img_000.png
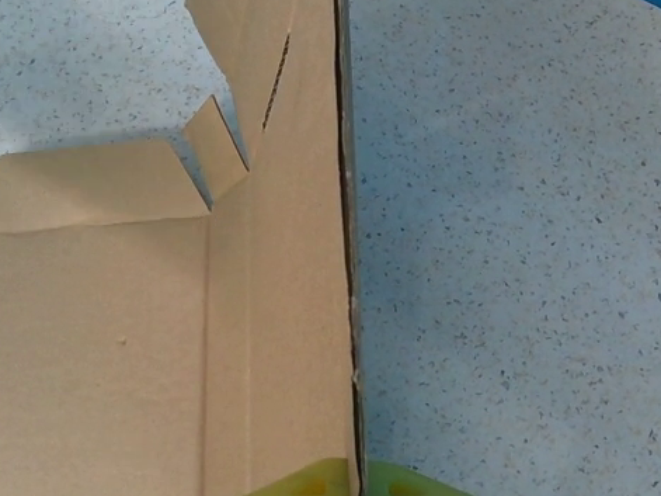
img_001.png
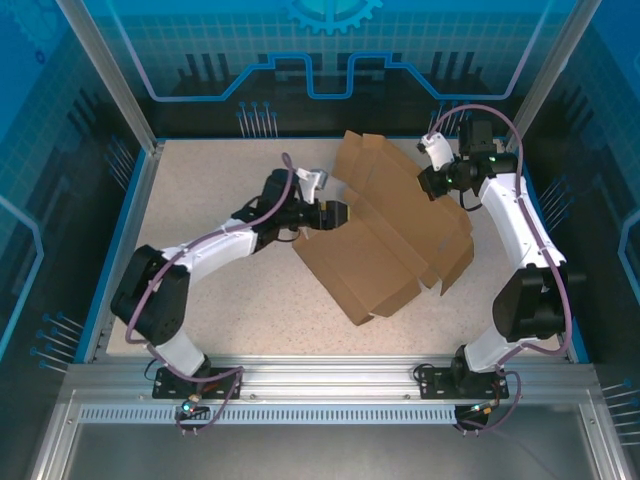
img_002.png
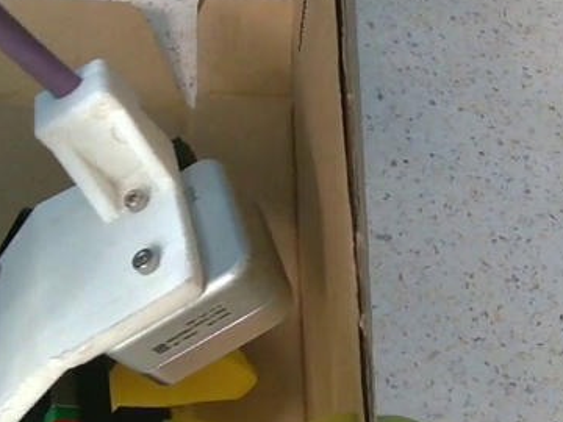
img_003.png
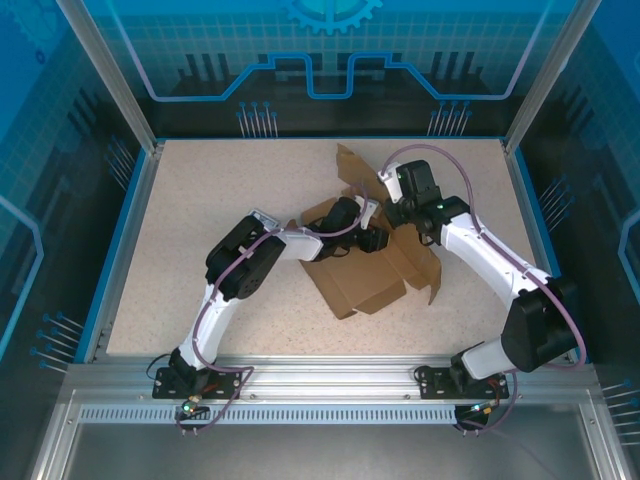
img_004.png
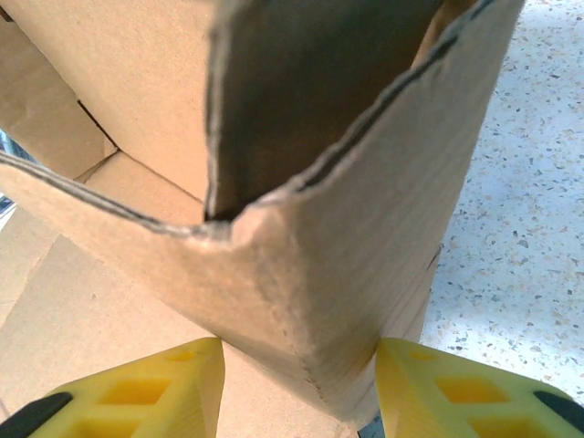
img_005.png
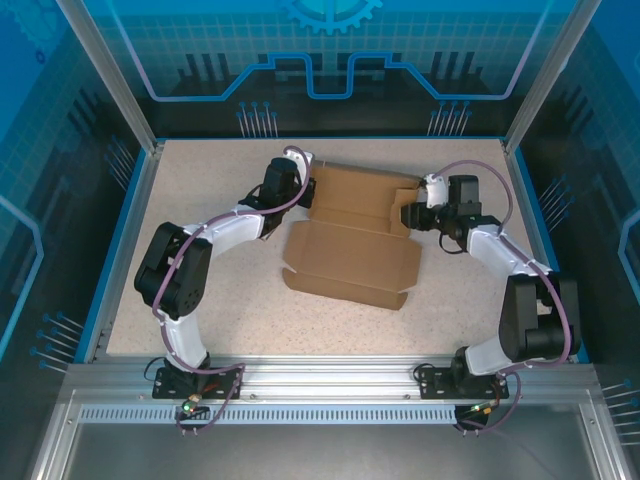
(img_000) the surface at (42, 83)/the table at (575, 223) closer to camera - The table at (575, 223).
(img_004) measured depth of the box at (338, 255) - 52 mm.
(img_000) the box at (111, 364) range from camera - 314 mm.
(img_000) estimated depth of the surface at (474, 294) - 321 mm.
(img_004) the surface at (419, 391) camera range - 64 mm.
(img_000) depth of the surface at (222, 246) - 328 mm.
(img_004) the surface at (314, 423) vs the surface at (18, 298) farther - The surface at (18, 298).
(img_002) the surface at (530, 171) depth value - 307 mm.
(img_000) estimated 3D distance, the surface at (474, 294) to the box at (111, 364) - 214 mm.
